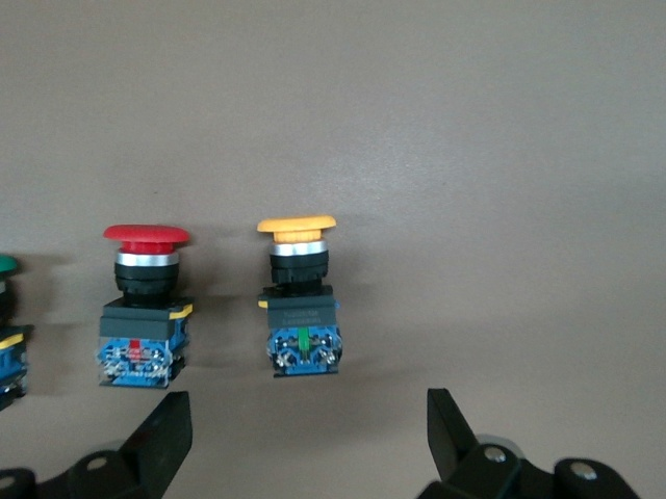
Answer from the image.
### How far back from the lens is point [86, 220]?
21.3 cm

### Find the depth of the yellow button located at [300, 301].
19.7 cm

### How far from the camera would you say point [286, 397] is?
22.4 cm

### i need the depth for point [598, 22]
22.1 cm

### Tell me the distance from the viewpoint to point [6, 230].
21.1 cm

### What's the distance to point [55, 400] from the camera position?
21.8 cm

